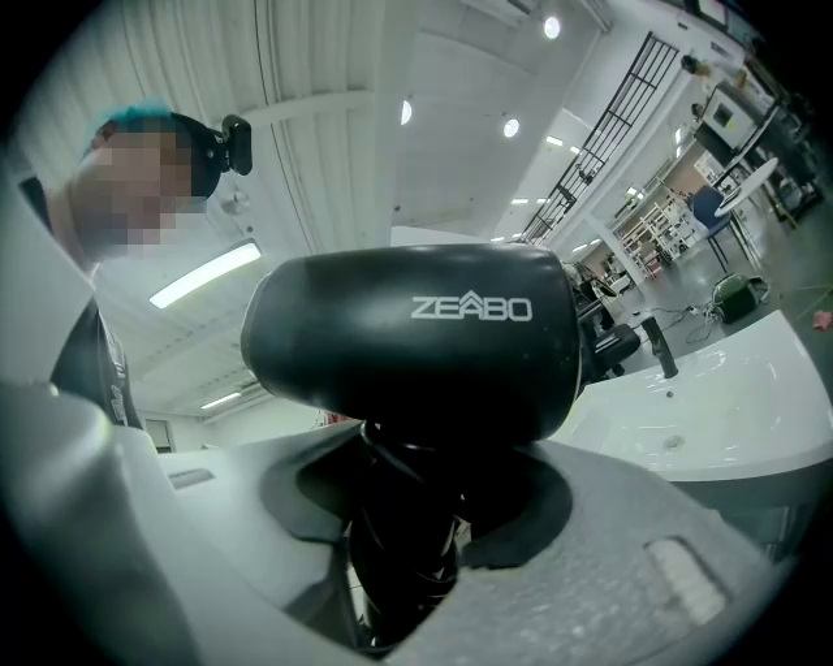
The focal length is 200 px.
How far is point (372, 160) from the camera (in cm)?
120.7
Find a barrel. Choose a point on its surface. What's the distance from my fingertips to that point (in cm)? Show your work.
Where the fingertips would meet: at (404, 418), depth ≈ 10.7 cm
Barrel: at (417, 340), depth ≈ 6.6 cm
Forward = object depth - fingertip depth = 6.6 - 10.7 = -4.1 cm
Right of the fingertips ≈ 0.7 cm
Down from the fingertips ≈ -4.8 cm
Total distance = √(forward² + right² + down²) = √((-4.1)² + 0.7² + (-4.8)²) = 6.4 cm
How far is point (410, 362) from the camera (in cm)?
6.6
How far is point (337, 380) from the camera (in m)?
0.073
